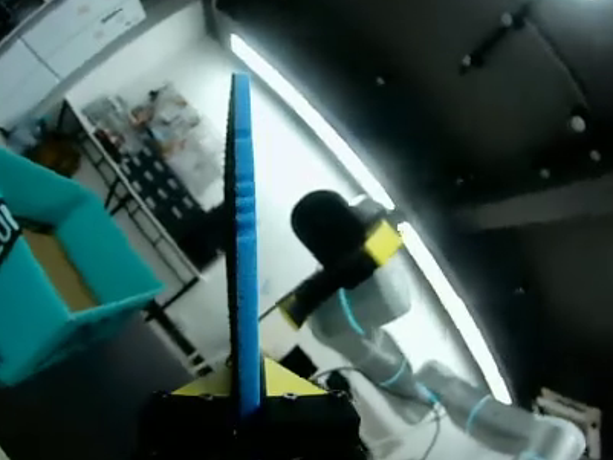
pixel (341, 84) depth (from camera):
11 ft
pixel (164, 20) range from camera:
9 ft
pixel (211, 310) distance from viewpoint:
10 ft
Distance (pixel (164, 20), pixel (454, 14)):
9 ft
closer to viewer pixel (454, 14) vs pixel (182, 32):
pixel (454, 14)
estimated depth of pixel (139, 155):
9 ft
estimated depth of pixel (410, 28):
7 ft
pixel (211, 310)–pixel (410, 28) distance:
10 ft
